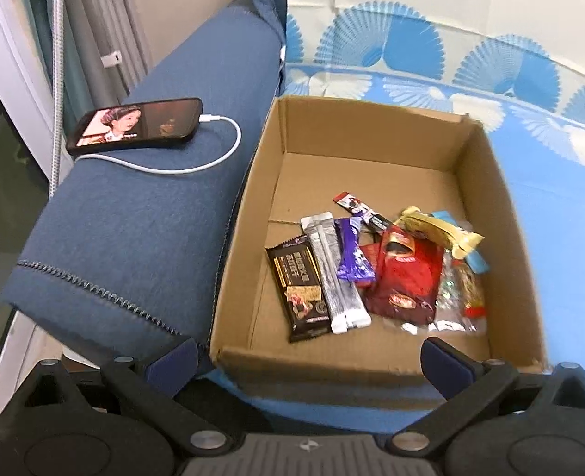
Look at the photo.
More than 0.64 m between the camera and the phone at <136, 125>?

no

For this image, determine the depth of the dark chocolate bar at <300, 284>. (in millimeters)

359

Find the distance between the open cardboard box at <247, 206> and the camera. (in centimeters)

33.0

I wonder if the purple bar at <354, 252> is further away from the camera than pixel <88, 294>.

yes

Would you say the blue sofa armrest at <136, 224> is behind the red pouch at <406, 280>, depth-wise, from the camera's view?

no

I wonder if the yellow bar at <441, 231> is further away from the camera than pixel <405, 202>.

no

